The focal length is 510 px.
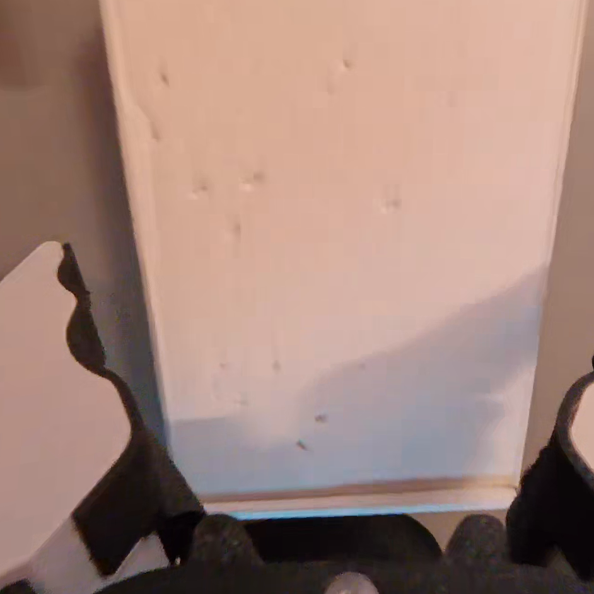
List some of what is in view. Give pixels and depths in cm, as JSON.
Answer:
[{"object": "box", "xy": [335, 142], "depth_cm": 11.5}]

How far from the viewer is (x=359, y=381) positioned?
0.14 metres

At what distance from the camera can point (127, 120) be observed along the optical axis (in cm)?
11.5

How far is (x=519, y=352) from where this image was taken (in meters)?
0.14

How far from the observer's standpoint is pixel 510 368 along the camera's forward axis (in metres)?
0.14

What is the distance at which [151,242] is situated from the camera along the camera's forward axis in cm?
12.7

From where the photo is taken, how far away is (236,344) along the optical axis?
0.14m

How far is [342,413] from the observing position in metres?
0.14

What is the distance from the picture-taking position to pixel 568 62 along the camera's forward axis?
4.11 inches
